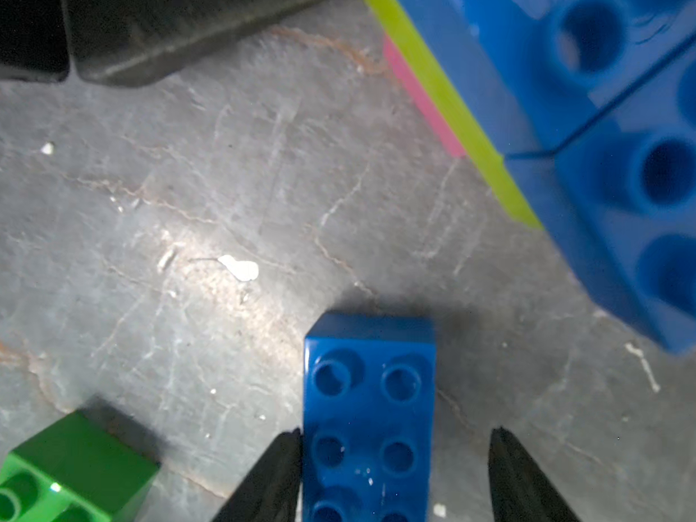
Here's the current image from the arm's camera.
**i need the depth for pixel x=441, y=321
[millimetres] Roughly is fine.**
About 105 mm.

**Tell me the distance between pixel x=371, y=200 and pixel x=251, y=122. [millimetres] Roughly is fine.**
About 39 mm.

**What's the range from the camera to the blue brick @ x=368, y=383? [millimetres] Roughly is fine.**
About 87 mm.

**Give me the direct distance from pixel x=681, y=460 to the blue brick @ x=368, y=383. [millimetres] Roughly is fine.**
About 93 mm.

